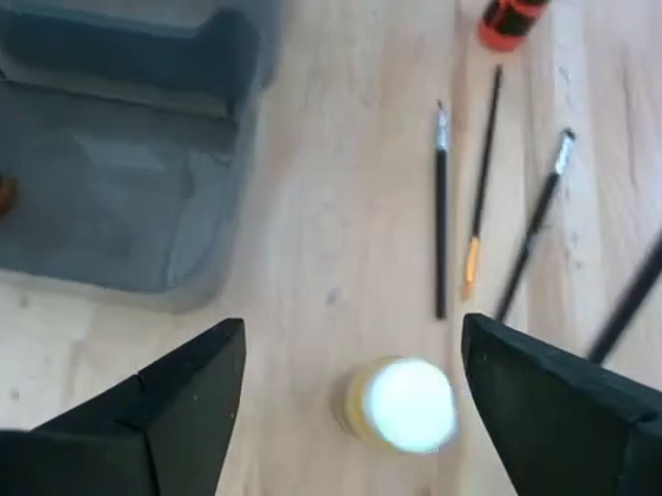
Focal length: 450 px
Q: Could you tell me how far apart the spot at pixel [80, 270] and the spot at pixel [418, 233] really are? Tell me briefly.
A: Just about 18.6cm.
Q: Tell me the distance between the camera and the spot at pixel [650, 321]. Answer in a sentence.
A: It's roughly 25.5cm from the lens.
Q: Compute the depth of the spot at pixel [453, 171] in camera coordinates. Answer in a sentence.
A: The camera is 27.4cm from the spot at pixel [453, 171].
Q: How far do you reckon the spot at pixel [25, 307] is from the spot at pixel [417, 200]? Tell me briefly.
A: Approximately 22.0cm.
Q: Can you tell if the spot at pixel [418, 233] is more than 34cm away from the camera?
A: No
